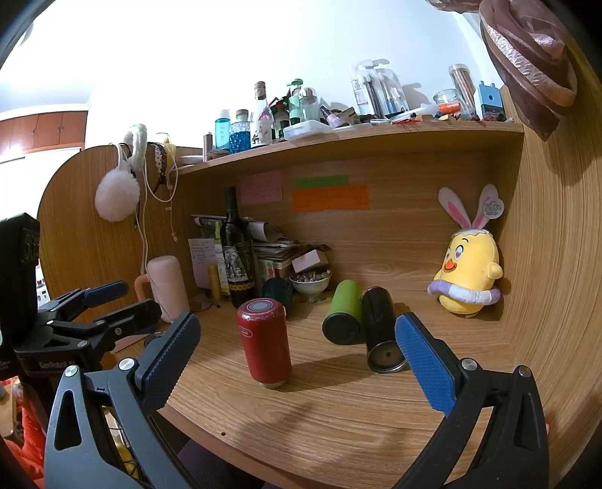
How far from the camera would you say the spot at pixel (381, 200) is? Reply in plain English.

The z-distance from the camera to the spot at pixel (381, 200) is 54.3 centimetres.

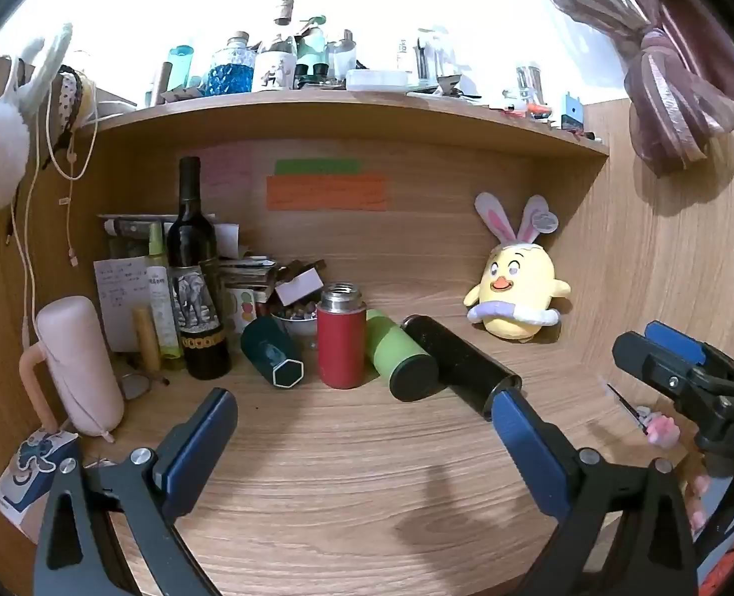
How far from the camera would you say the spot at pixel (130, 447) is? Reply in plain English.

The z-distance from the camera to the spot at pixel (130, 447) is 23.4 centimetres.

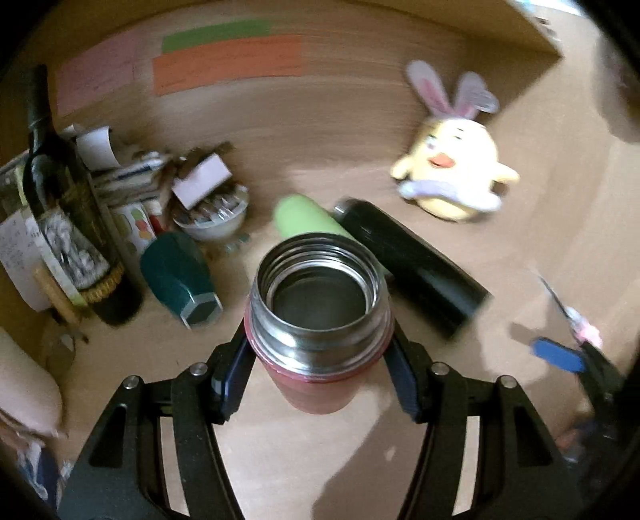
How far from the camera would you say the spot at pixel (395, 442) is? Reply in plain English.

The z-distance from the camera to the spot at pixel (395, 442) is 15.3 centimetres.

